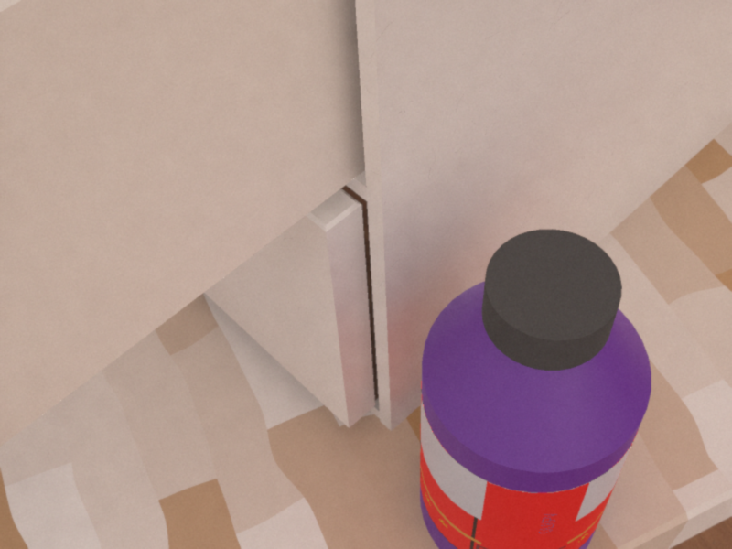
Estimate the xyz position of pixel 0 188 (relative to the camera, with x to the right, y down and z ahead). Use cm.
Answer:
(-5.9, -1.4, 15.9)

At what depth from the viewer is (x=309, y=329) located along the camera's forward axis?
0.964 ft

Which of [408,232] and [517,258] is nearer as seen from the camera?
[517,258]

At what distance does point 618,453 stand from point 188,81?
0.448ft

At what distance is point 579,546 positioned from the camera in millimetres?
291

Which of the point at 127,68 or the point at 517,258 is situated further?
the point at 517,258

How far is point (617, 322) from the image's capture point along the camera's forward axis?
236mm

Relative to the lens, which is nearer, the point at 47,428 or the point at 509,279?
the point at 509,279

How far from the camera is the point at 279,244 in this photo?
26.8cm

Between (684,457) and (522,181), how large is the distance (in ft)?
0.368

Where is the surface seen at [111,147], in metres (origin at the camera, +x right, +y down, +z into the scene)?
(-0.044, -0.022, 0.172)

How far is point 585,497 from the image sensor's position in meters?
0.251

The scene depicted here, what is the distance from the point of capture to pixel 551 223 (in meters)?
0.325

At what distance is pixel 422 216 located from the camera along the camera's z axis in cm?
25.2

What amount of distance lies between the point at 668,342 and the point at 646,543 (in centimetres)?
7.4

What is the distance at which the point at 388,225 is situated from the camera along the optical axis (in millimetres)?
242

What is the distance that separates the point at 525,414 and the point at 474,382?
0.046ft
